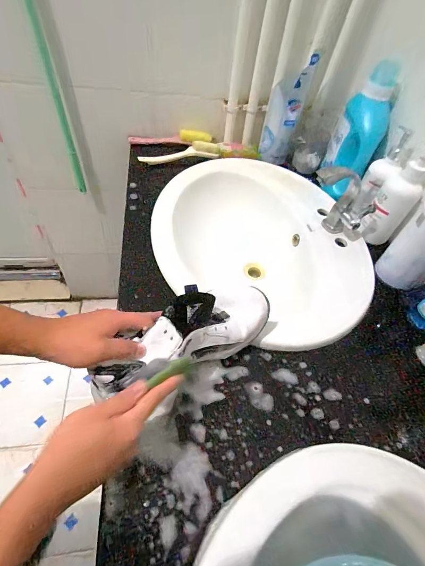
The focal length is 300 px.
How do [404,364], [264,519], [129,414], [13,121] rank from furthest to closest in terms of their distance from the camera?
[13,121], [404,364], [264,519], [129,414]

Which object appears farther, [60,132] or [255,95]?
[60,132]

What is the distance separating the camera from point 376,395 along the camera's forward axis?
0.456m

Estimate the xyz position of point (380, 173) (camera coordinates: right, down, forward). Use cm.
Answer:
(34.3, -22.5, 61.6)

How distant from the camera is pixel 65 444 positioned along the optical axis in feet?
0.891

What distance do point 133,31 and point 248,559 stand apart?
3.411 ft

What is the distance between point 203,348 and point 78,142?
951 millimetres

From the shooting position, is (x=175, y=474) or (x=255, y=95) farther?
(x=255, y=95)

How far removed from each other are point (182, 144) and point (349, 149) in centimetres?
42.3

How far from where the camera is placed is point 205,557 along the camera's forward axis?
319 mm

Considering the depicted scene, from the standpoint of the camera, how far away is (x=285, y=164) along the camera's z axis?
79.3 cm

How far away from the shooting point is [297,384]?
455 millimetres

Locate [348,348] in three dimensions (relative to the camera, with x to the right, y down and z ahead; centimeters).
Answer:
(22.5, 10.7, 49.7)

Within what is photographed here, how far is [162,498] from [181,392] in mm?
123

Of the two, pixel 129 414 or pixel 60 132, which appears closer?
pixel 129 414

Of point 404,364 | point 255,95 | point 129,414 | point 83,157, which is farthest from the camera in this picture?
point 83,157

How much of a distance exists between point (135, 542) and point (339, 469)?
25.3 centimetres

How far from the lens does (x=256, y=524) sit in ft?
1.111

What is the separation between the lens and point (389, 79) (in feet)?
1.974

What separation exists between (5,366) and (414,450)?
1.330 meters

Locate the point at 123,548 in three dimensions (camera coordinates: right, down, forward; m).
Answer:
(-0.096, 0.287, 0.324)

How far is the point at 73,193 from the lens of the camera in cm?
118.3

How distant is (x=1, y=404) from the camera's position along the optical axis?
110.2 cm
